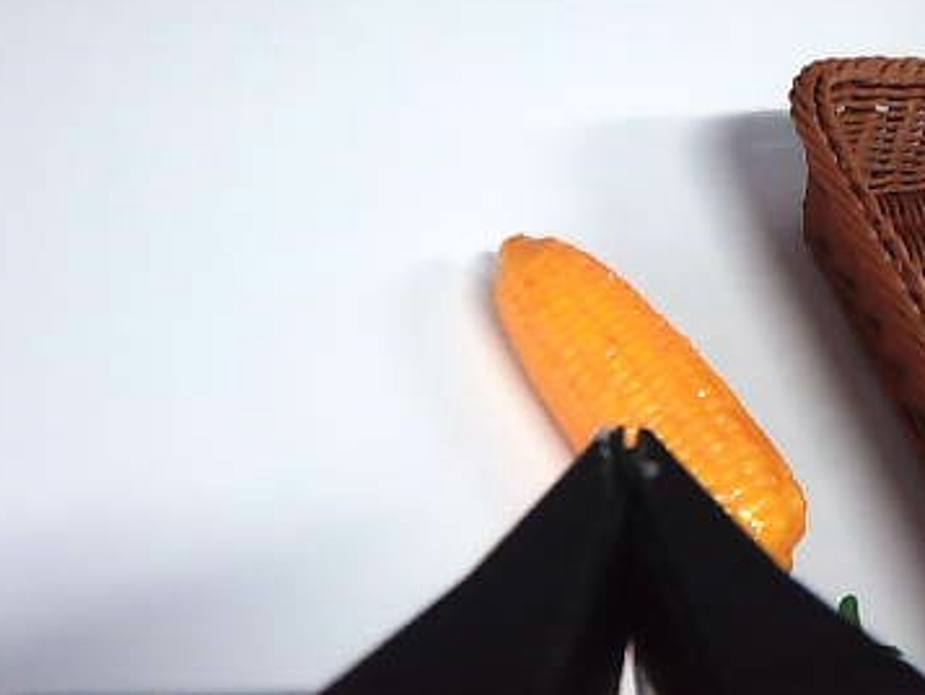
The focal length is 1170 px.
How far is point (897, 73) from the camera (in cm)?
46.3
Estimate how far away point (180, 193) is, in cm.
38.6
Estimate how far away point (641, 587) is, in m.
0.109
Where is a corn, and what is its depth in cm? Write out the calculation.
Pixel: (602, 361)
Edges: (500, 271), (792, 547)
Span in pixels = √((792 - 500)² + (547 - 271)²) = 402 px
Real span ≈ 12.6 cm
Distance = focal length · real span / span in pixels = 1170 · 12.6 / 402 = 36.7 cm
